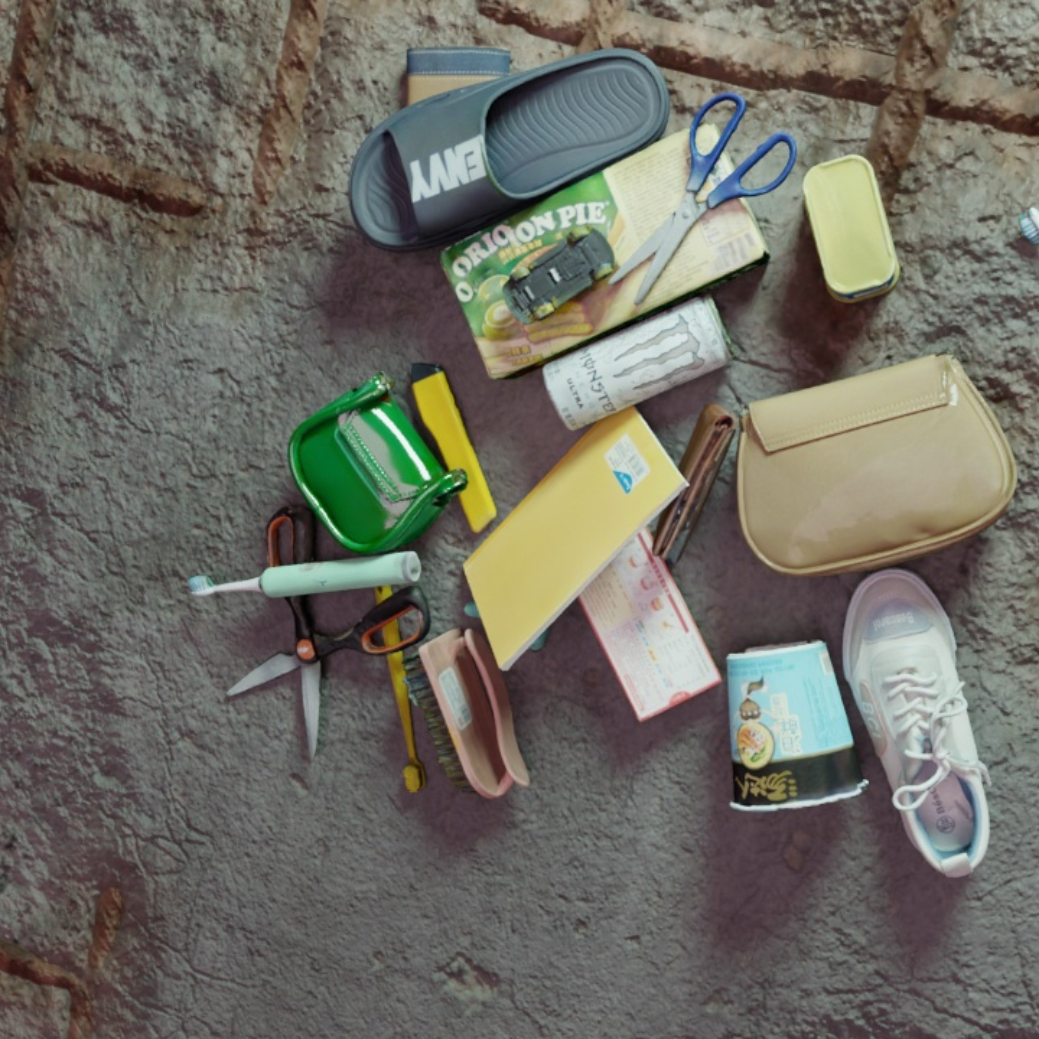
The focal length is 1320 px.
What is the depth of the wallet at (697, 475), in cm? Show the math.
Edges: (725, 407), (660, 557)
Actual span across the line of sight ≈ 12.7 cm
Apparent span = √((725 - 660)² + (557 - 407)²) = 163 px
Depth = focal length · actual span / apparent span = 1320 · 12.7 / 163 = 102.8 cm
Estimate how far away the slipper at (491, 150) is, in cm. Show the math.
Edges: (351, 213), (655, 63)
Actual span across the line of sight ≈ 26.1 cm
Apparent span = √((655 - 351)² + (213 - 63)²) = 339 px
Depth = focal length · actual span / apparent span = 1320 · 26.1 / 339 = 101.6 cm
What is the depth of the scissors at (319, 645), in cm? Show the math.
Edges: (389, 553), (309, 758)
Actual span across the line of sight ≈ 19.3 cm
Apparent span = √((389 - 309)² + (758 - 553)²) = 220 px
Depth = focal length · actual span / apparent span = 1320 · 19.3 / 220 = 115.8 cm
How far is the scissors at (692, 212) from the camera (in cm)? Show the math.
Edges: (744, 108), (610, 282)
Actual span across the line of sight ≈ 16.5 cm
Apparent span = √((744 - 610)² + (282 - 108)²) = 220 px
Depth = focal length · actual span / apparent span = 1320 · 16.5 / 220 = 99.0 cm
